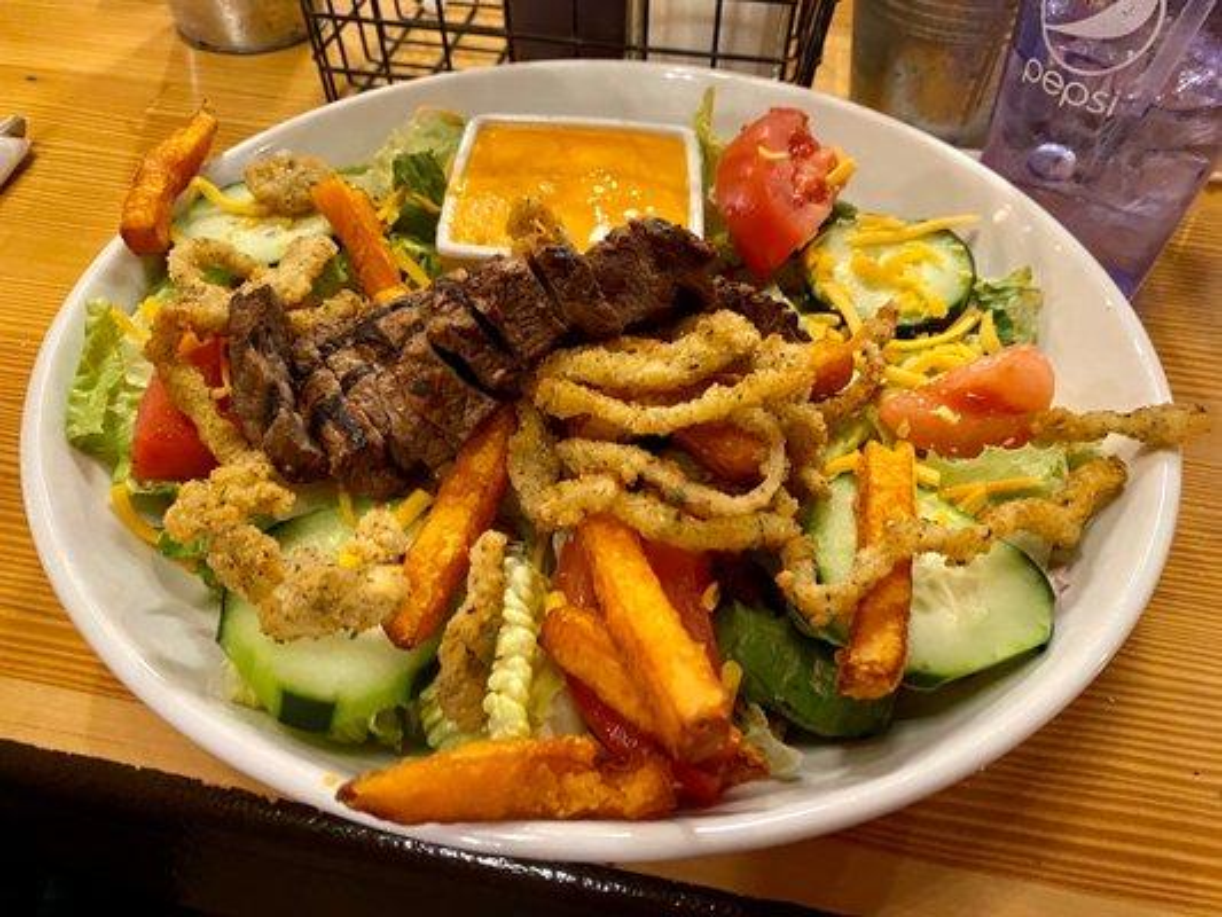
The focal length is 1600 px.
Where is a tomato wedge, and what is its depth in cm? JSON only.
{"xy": [975, 404], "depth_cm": 41.7}
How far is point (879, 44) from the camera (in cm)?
56.6
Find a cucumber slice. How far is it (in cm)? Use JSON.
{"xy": [945, 594], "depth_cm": 37.5}
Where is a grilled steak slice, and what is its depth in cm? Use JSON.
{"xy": [269, 386], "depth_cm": 39.4}
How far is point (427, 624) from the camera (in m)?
0.366
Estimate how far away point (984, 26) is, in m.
0.544
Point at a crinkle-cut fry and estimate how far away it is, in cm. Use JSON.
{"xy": [514, 785], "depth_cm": 33.7}
